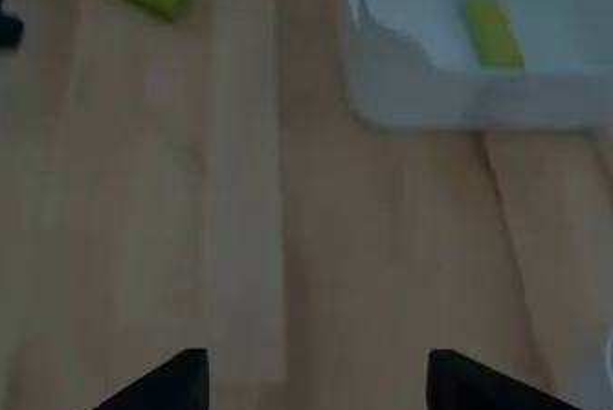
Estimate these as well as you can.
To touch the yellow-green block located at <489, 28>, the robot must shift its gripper 5.9in to the right, 2.7in up and 14.5in forward.
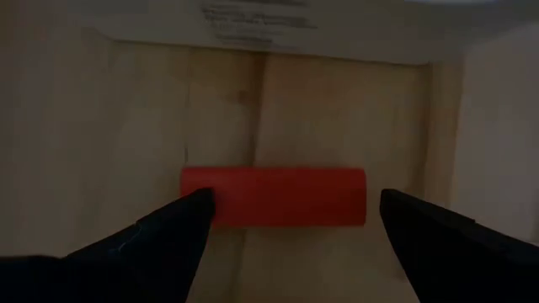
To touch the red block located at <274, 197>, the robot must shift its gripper 0.4in to the left, 0.1in up and 0.1in back.
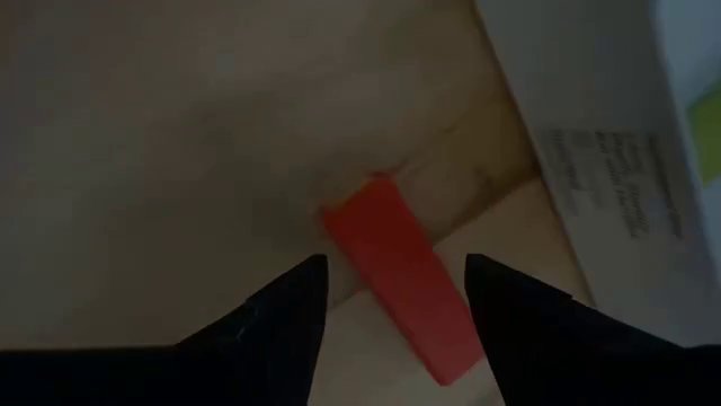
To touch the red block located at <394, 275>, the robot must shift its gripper 0.0in to the left, 0.4in down and 0.5in forward.
